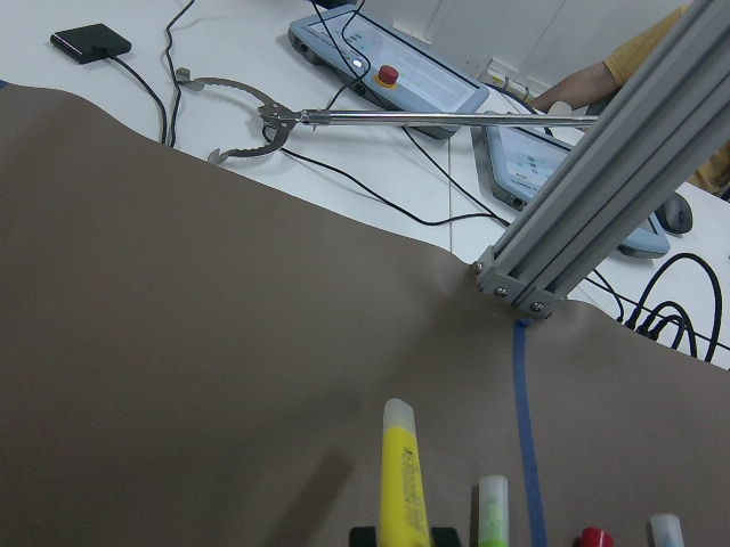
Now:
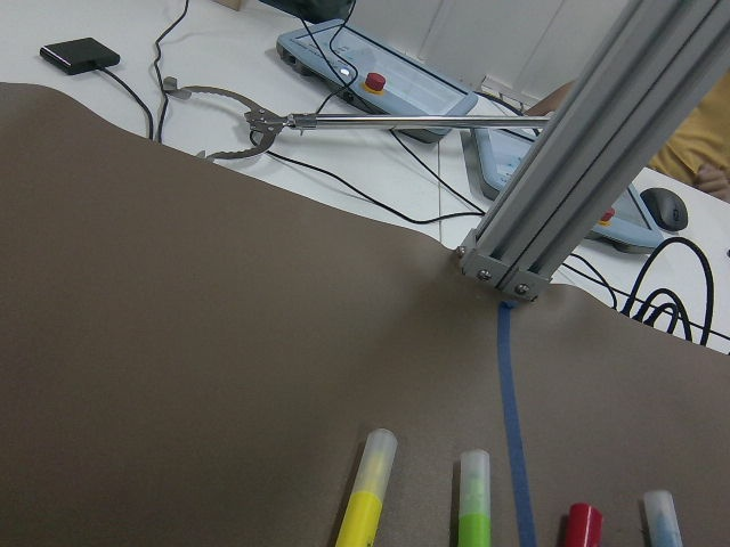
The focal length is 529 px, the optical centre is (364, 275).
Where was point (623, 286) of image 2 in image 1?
[629, 294]
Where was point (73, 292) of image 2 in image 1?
[104, 314]
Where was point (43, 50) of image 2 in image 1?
[54, 37]
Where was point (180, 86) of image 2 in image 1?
[193, 77]
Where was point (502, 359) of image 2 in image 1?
[517, 379]
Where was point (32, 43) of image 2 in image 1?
[42, 30]
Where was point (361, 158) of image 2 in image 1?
[372, 155]
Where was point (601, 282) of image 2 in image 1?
[607, 287]
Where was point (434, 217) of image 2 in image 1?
[444, 218]
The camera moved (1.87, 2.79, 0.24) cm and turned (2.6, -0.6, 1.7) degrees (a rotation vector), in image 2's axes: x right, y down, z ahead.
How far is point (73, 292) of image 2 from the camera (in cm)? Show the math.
Match in image 1: (104, 314)
Lens distortion: small
With the camera's turn undone = (104, 314) rotated by (-2.6, 0.6, -1.7) degrees = (111, 346)
Disparity in y = 346 - 292 = 54 px
Pixels from centre = 346 - 275 = 71 px
Depth = (focal length * move down - pixels from centre * move ahead) / disparity = (529 * 2.79 - 71 * 0.24) / 54 = (1475.91 - 17.04) / 54 = 1458.87 / 54 = 27.0 cm
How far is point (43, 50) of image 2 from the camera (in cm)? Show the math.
Match in image 1: (54, 37)
Lens distortion: small
With the camera's turn undone = (54, 37) rotated by (-2.6, 0.6, -1.7) degrees = (61, 76)
Disparity in y = 76 - 50 = 26 px
Pixels from centre = 76 - 275 = -199 px
Depth = (focal length * move down - pixels from centre * move ahead) / disparity = (529 * 2.79 - (-199) * 0.24) / 26 = (1475.91 - (-47.76)) / 26 = 1523.67 / 26 = 58.6 cm
